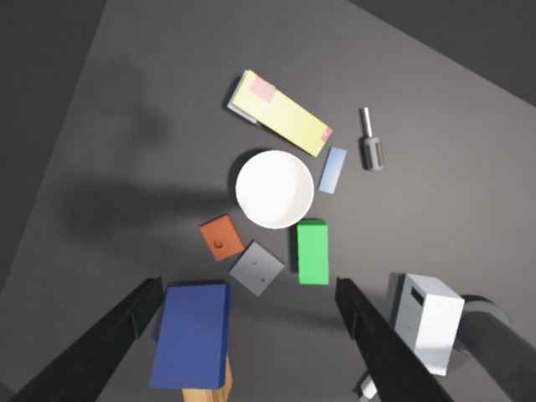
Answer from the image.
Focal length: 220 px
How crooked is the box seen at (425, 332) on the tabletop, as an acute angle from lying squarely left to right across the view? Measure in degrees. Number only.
85

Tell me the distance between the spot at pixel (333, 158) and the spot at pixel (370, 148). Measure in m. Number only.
0.052

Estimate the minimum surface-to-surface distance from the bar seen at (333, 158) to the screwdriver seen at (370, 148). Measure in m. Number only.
0.023

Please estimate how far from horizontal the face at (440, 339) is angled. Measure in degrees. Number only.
0

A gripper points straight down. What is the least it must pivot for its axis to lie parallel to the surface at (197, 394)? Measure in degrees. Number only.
90

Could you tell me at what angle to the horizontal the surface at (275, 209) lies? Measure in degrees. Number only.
50

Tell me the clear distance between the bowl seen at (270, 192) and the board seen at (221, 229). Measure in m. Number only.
0.052

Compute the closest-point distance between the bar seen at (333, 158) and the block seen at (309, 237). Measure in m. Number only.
0.043

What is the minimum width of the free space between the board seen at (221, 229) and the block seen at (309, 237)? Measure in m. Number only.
0.091

